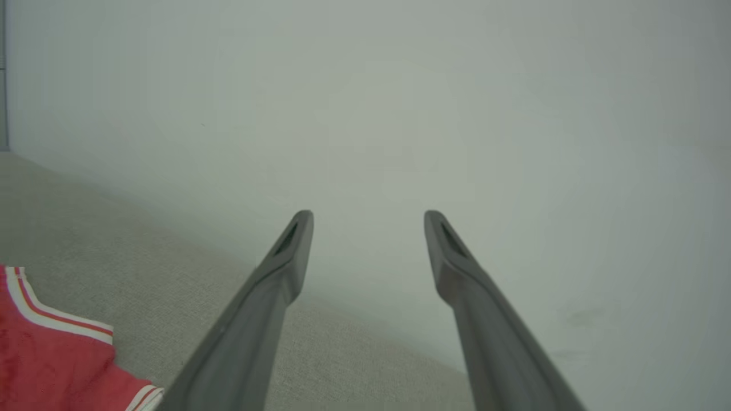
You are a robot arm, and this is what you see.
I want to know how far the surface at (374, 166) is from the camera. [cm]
~51.7 centimetres
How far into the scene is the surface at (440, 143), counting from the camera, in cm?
~48.9 centimetres
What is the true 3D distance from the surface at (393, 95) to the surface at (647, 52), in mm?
~397 millimetres
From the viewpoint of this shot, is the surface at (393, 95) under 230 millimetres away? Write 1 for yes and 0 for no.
0
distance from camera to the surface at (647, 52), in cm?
~40.5 centimetres
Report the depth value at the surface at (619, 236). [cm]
~47.1 centimetres
